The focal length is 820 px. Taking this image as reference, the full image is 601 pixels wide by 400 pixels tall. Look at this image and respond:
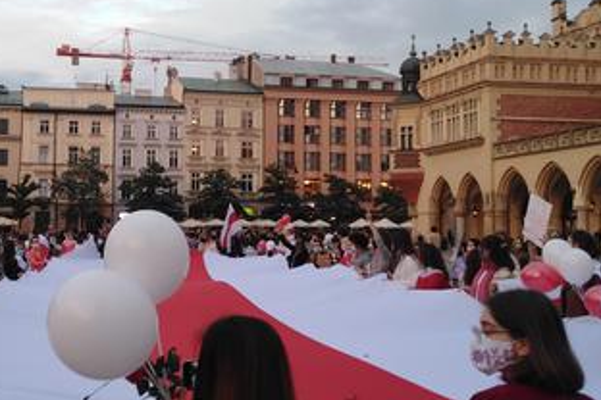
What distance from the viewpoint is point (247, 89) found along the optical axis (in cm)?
7644

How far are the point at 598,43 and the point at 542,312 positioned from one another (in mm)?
44811

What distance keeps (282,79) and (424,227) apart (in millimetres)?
33965

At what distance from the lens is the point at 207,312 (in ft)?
32.5

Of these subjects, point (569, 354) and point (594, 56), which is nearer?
point (569, 354)

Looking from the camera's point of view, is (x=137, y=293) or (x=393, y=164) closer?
(x=137, y=293)

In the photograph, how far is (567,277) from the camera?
324 inches

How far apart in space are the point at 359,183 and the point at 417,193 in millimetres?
25087

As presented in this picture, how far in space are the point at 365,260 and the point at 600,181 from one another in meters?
24.9

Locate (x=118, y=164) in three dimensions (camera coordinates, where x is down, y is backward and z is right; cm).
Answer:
(-313, -7083, -1609)

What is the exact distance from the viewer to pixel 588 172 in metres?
35.3

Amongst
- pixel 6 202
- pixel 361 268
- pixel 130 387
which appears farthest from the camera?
pixel 6 202

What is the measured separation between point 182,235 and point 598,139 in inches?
1287

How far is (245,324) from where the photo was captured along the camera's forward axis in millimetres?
2227

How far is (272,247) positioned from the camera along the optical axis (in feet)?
79.6

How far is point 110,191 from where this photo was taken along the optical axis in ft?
232

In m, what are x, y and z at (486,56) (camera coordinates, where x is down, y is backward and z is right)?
(-7.27, -42.29, 9.24)

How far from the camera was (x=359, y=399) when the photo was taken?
5338 millimetres

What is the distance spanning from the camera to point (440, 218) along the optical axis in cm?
4917

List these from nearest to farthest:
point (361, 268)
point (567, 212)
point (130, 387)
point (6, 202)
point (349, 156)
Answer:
1. point (130, 387)
2. point (361, 268)
3. point (567, 212)
4. point (6, 202)
5. point (349, 156)

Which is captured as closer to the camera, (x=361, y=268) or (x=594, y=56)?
(x=361, y=268)

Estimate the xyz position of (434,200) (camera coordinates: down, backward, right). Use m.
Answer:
(0.00, -48.74, 7.61)

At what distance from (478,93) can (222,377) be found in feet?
138
